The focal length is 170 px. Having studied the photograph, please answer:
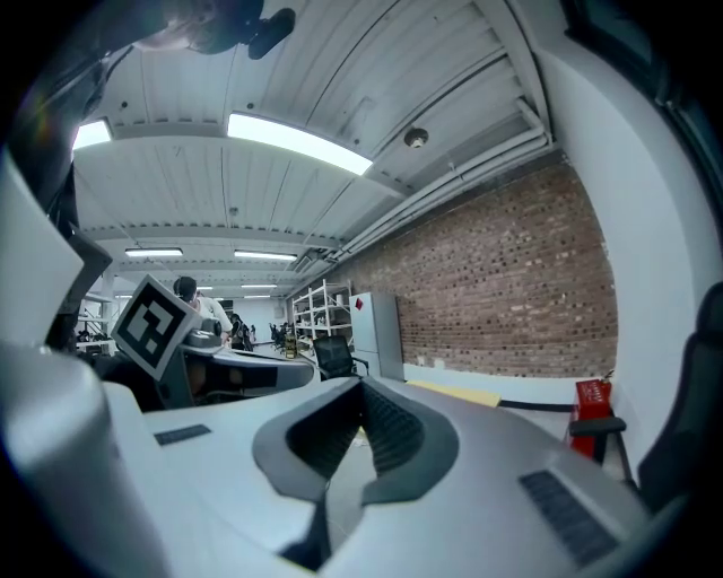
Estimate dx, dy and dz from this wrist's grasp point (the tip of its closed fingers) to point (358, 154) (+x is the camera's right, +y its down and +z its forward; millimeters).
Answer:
(-30, -1167, 1066)

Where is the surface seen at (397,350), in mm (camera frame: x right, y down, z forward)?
(502, 890, 2422)

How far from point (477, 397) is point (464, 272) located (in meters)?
1.478

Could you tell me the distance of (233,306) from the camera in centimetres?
452.2

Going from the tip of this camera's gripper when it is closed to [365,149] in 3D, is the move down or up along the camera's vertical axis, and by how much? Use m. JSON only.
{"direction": "up", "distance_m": 1.492}

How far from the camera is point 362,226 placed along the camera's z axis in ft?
9.923

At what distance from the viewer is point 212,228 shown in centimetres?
209.4

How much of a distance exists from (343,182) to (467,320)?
221.3 cm

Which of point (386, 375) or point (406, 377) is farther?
point (406, 377)

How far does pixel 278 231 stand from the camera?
2737mm

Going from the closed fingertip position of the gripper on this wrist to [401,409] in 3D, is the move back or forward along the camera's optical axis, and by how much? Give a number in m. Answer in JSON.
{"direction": "back", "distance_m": 0.027}

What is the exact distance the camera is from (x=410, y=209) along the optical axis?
2.024 metres

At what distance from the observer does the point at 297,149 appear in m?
1.026

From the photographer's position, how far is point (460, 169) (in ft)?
4.434

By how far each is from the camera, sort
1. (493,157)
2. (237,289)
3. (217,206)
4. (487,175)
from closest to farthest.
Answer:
(493,157), (487,175), (217,206), (237,289)

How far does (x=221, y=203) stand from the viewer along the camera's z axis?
5.696 feet

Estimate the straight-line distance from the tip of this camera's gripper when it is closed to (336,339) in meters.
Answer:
2.171

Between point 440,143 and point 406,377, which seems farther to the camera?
point 406,377

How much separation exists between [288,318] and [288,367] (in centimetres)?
545.1

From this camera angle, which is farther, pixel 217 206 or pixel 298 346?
pixel 298 346

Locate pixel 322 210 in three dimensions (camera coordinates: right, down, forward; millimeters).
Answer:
(-619, -1222, 2421)

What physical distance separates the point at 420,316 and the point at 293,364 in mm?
2305

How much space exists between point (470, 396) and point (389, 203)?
2.563m

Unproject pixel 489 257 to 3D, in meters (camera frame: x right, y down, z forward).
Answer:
(1.348, -0.349, 1.559)

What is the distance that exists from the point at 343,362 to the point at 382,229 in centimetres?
195.1

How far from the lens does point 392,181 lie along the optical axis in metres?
1.902

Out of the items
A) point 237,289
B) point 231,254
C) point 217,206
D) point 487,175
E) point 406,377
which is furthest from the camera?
point 237,289
